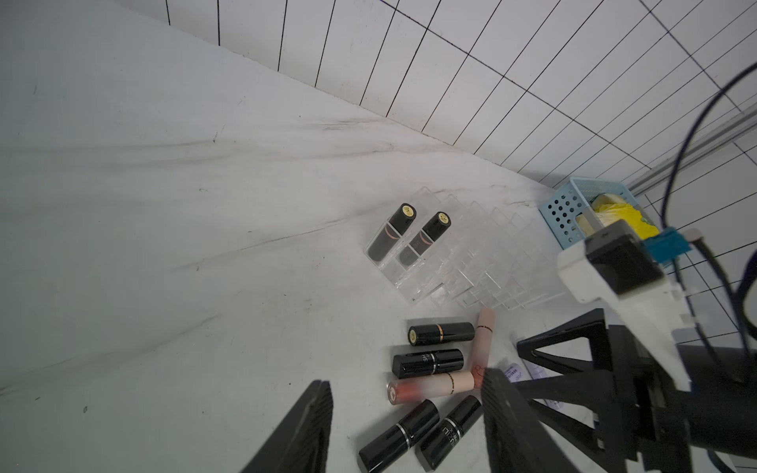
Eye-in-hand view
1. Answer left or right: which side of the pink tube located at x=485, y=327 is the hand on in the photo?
Left
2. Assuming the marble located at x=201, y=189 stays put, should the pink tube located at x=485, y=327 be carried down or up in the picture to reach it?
Up
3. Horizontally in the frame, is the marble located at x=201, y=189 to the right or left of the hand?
Left
